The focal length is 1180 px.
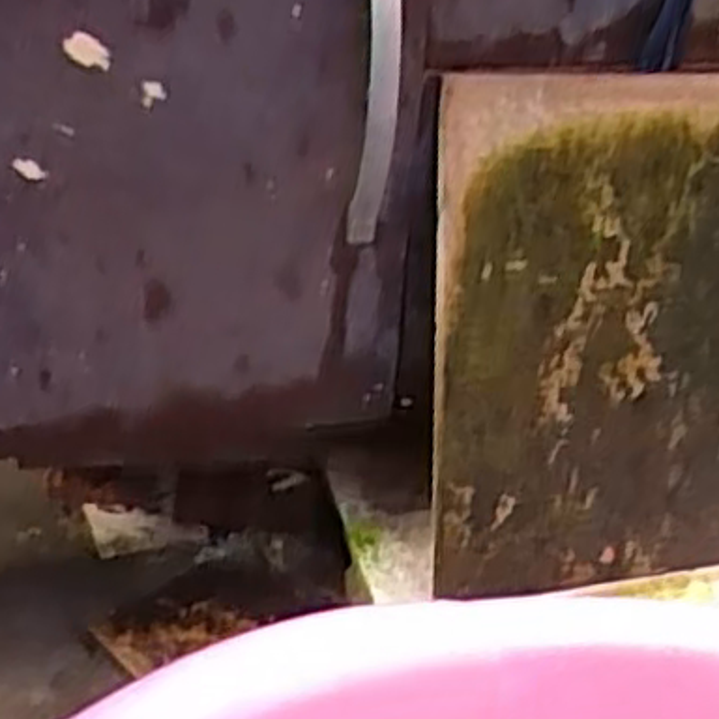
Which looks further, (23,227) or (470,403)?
(470,403)

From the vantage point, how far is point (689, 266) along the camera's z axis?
679mm

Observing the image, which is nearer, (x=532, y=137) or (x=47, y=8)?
(x=47, y=8)

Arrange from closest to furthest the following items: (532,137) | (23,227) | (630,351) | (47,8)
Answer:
1. (47,8)
2. (23,227)
3. (532,137)
4. (630,351)

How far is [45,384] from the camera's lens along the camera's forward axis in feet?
1.938

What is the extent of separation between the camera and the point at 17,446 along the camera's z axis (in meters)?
0.614

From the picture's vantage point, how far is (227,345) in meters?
0.610

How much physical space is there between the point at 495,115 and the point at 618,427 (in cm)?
20.5

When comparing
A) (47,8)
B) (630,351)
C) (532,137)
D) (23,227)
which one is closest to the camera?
(47,8)

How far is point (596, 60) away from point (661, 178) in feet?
0.253

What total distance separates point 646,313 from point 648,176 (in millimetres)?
79

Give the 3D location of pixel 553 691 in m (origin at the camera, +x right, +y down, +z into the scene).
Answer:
(0.069, 0.118, 0.413)

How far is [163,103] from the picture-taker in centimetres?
55.1

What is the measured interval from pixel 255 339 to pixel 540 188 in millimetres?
171

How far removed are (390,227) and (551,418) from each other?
14.5 centimetres

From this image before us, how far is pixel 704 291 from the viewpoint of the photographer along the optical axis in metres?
0.688

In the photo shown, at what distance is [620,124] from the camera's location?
0.635 metres

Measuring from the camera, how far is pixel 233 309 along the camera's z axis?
595 millimetres

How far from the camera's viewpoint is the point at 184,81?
1.798ft

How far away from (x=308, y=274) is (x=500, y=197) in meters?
0.109

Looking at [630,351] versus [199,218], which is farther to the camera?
[630,351]

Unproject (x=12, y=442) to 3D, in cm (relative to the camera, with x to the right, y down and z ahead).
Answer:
(-17.7, 4.3, 61.1)

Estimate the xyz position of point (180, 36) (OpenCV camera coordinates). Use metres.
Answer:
(-0.079, -0.144, 0.531)
